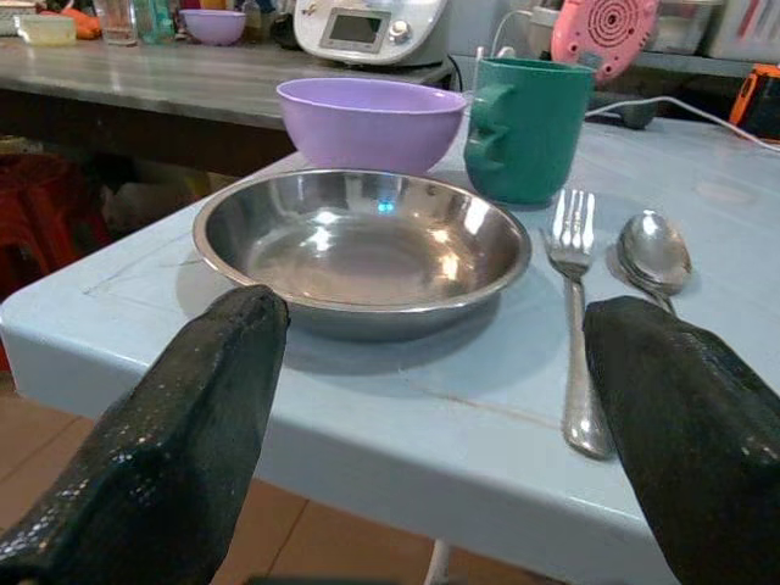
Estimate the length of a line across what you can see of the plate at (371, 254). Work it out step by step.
Actual size ≈ 13.8 cm
Edges: (195, 246), (529, 263)
Size in the image = sqrt((529 - 195)^2 + (263 - 246)^2) = 334 px
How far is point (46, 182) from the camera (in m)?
0.97
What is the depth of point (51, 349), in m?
0.19
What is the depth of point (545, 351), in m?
0.21
